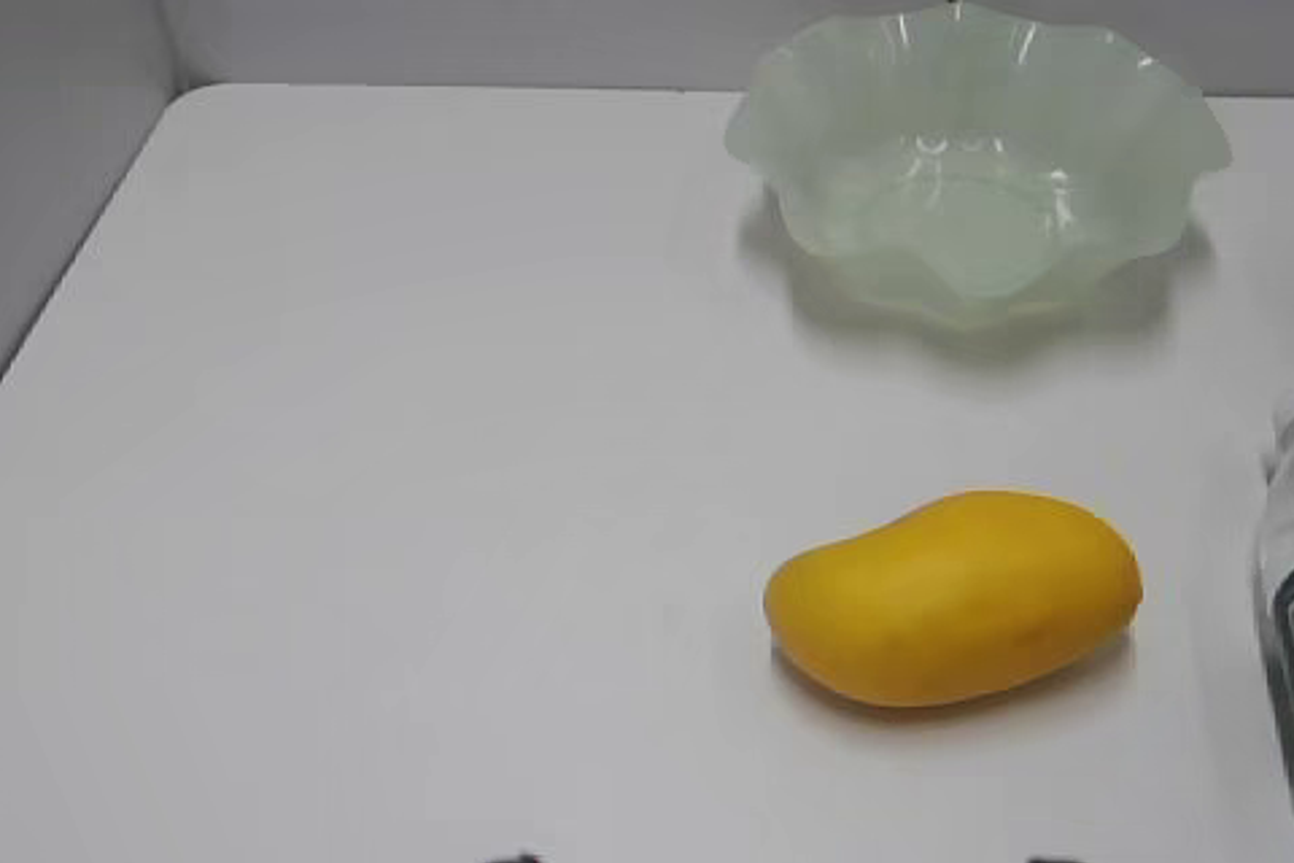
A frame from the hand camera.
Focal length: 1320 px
[request] Guess the length of the smooth oval yellow-orange mango.
[reply] 11.1cm
[request] Would a 2.8cm slot accommodate the smooth oval yellow-orange mango widthwise?
[reply] no
[request] The smooth oval yellow-orange mango is how far from the camera?
[reply] 39.8cm
